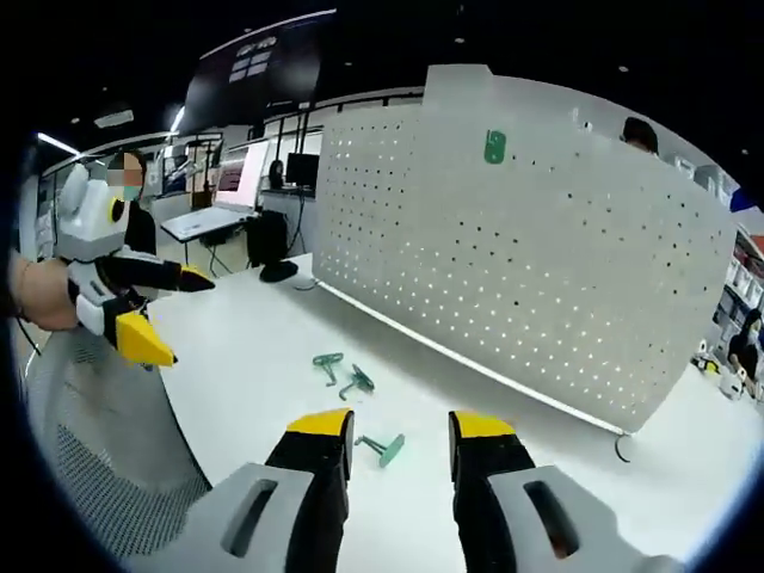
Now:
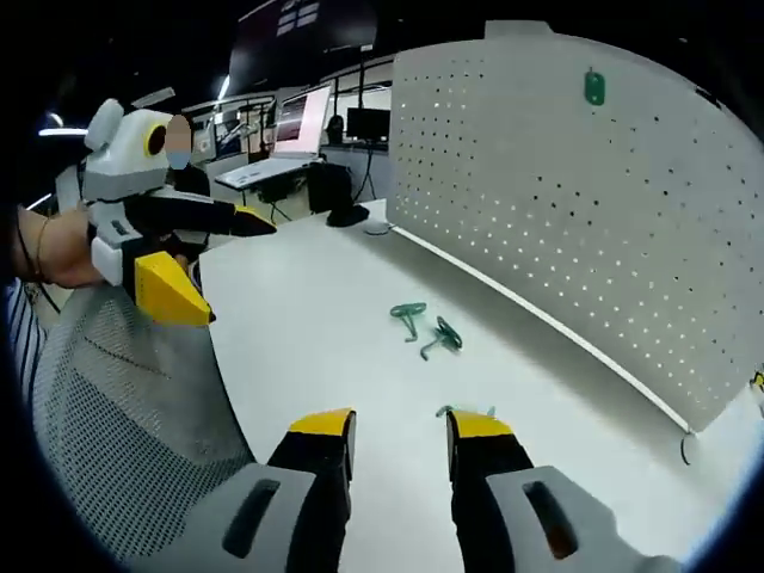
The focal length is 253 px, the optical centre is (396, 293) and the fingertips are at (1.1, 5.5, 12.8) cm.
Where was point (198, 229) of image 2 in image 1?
[152, 286]
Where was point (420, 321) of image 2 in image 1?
[338, 368]
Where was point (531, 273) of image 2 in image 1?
[438, 319]
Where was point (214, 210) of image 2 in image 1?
[164, 270]
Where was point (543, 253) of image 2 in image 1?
[448, 301]
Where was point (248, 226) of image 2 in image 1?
[192, 283]
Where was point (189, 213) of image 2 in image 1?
[144, 271]
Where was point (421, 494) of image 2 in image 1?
[366, 519]
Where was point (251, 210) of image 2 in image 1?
[193, 269]
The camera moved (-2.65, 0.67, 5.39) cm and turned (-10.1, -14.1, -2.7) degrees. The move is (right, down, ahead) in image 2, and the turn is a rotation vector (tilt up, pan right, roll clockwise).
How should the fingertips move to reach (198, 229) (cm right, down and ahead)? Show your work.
Same point in image 1: (152, 286)
Lens distortion: too large to triangulate
Estimated depth ≈ 16.5 cm
Right of the camera ≈ -17.3 cm
Down from the camera ≈ -5.6 cm
From the fingertips = (right, down, depth) - fingertips = (-17.3, -5.6, 16.5) - (1.1, 5.5, 12.8) = (-18.4, -11.1, 3.7) cm
Would the fingertips close on that exact spot? no
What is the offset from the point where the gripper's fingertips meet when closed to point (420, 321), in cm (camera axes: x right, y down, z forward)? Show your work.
Same point in image 1: (338, 368)
Lens distortion: too large to triangulate
Estimated depth ≈ 30.2 cm
Right of the camera = (x - centre x) · depth / focal length = (420 - 396) · 30.2 / 253 = 2.9 cm
Down from the camera = (y - centre y) · depth / focal length = (321 - 293) · 30.2 / 253 = 3.3 cm
From the fingertips = (right, down, depth) - fingertips = (2.9, 3.3, 30.2) - (1.1, 5.5, 12.8) = (1.8, -2.2, 17.4) cm
Would the fingertips close on that exact spot? no
